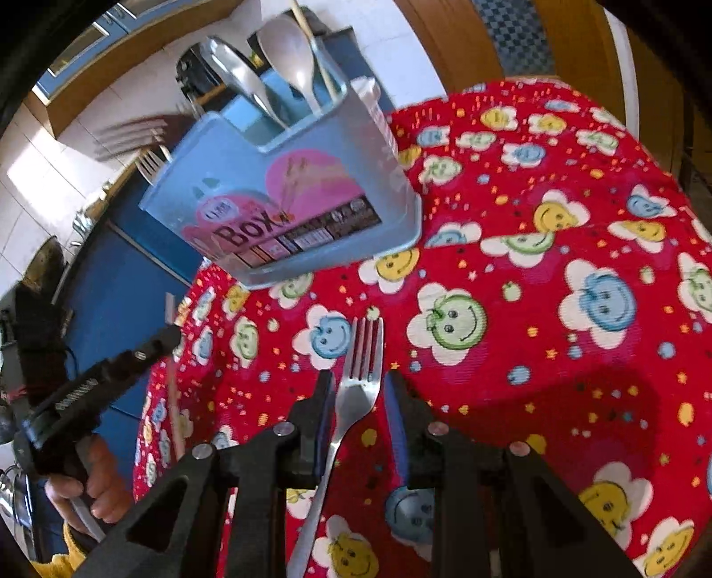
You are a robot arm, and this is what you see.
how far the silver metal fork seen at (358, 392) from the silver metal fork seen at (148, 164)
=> 267 mm.
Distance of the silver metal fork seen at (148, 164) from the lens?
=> 173 mm.
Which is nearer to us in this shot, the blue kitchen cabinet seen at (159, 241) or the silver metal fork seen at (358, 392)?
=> The silver metal fork.
